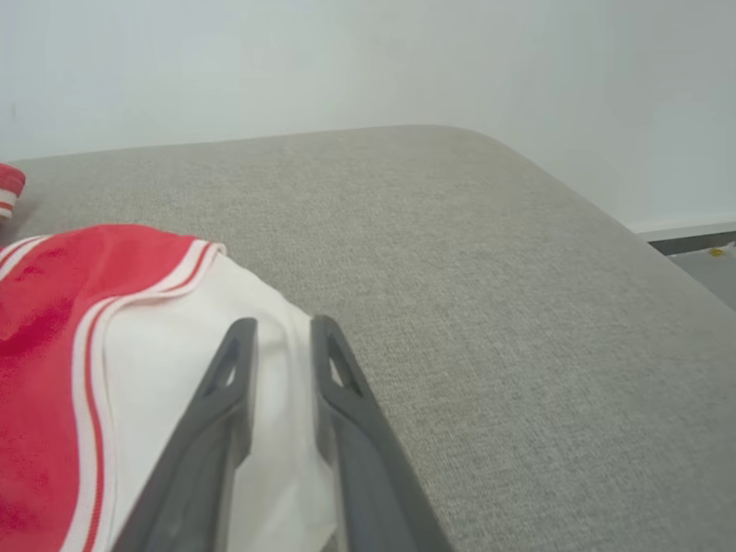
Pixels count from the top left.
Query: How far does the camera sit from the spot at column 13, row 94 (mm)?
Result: about 453 millimeters
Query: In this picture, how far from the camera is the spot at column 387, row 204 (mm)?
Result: about 304 millimeters
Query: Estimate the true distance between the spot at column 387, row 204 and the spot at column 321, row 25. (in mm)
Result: about 322 millimeters
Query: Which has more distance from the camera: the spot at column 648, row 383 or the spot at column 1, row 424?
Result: the spot at column 648, row 383
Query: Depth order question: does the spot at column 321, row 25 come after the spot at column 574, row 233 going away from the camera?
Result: yes
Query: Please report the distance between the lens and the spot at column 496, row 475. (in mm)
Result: about 159 millimeters
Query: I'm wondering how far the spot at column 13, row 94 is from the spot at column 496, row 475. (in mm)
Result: about 586 millimeters
